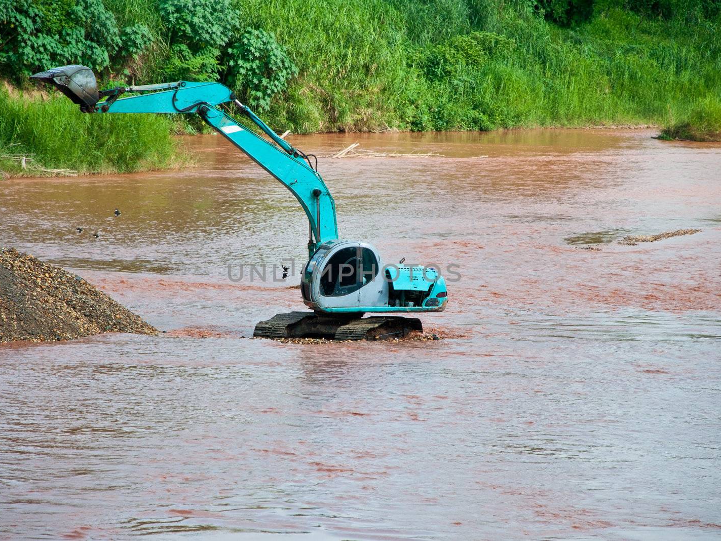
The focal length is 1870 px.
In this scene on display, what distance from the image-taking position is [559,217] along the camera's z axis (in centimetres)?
3560

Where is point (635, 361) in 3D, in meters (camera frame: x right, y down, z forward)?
(2.49, 0.82, 16.98)

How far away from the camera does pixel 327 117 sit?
219 ft

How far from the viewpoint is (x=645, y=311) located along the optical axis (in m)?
21.7

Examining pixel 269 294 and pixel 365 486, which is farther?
pixel 269 294

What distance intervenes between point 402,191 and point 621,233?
373 inches

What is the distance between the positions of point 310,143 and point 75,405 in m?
47.2

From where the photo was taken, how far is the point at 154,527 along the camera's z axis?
901 centimetres

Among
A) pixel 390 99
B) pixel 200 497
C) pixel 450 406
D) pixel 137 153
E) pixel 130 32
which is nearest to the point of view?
pixel 200 497

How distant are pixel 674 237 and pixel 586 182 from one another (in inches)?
566

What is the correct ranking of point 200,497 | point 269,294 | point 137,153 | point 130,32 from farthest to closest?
point 130,32, point 137,153, point 269,294, point 200,497

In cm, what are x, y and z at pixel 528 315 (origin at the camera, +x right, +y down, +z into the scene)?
(190, 50, 2116)

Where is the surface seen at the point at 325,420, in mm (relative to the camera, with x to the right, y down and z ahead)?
(-238, 1016, 12694)

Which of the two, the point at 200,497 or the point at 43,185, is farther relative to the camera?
the point at 43,185

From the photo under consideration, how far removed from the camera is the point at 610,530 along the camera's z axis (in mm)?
9395

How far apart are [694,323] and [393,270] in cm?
372

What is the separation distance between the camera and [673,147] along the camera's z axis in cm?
6060

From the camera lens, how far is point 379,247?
1144 inches

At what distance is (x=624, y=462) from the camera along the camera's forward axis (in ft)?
37.5

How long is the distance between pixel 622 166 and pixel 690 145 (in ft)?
35.5

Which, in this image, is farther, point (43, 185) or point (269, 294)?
point (43, 185)

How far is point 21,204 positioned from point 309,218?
16617 mm

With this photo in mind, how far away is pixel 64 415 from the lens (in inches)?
490
